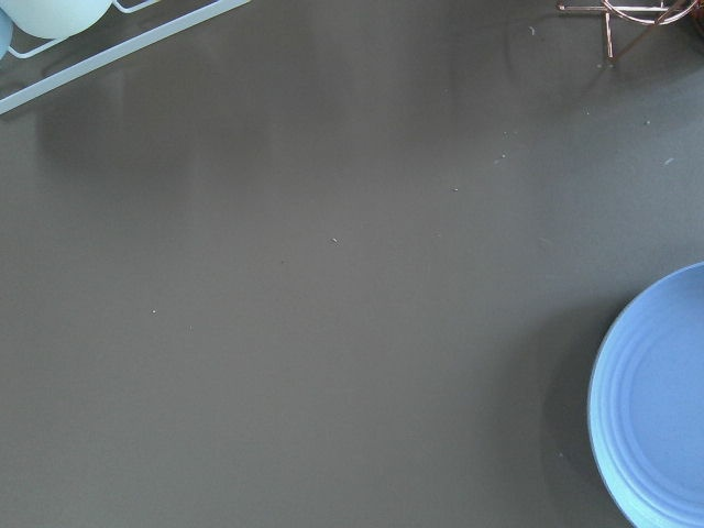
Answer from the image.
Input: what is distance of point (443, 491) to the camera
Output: ~38.3 cm.
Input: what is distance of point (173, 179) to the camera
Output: ~39.5 cm.
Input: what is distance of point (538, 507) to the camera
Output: ~38.4 cm.
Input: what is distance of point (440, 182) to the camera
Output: ~39.9 cm.
